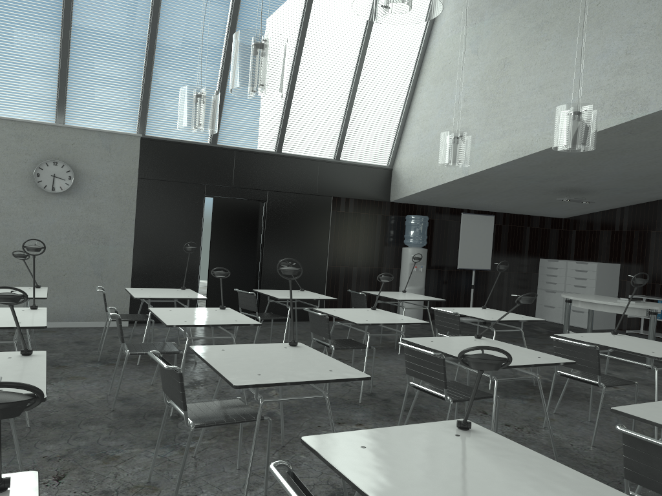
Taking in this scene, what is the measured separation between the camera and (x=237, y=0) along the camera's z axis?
759 cm

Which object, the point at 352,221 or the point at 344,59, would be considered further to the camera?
the point at 352,221

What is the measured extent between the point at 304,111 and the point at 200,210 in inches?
84.5

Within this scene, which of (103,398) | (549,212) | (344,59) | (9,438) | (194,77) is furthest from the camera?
(549,212)

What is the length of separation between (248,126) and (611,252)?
268 inches

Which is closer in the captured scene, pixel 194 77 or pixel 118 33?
pixel 118 33

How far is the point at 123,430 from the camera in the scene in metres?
3.73

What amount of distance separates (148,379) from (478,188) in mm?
5590

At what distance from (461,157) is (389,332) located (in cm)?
303

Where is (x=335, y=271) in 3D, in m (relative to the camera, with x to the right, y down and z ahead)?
(0.08, 0.37, 9.11)

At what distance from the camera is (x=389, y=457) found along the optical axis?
5.88 ft

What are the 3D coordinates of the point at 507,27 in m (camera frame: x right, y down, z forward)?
(2.26, -2.82, 7.34)

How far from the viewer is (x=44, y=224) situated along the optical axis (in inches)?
278

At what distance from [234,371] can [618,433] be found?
10.2ft

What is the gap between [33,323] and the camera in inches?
147

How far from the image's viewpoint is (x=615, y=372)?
6463 mm

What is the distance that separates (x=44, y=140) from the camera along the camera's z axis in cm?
704

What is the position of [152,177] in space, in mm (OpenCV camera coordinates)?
(-2432, -963, 7800)

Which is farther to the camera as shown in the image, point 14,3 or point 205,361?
point 14,3

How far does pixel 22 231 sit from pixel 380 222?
5186 millimetres

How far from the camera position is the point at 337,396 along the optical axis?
4.81 metres

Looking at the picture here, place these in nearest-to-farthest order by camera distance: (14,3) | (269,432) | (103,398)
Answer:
(269,432) < (103,398) < (14,3)

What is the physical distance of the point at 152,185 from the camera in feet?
25.7
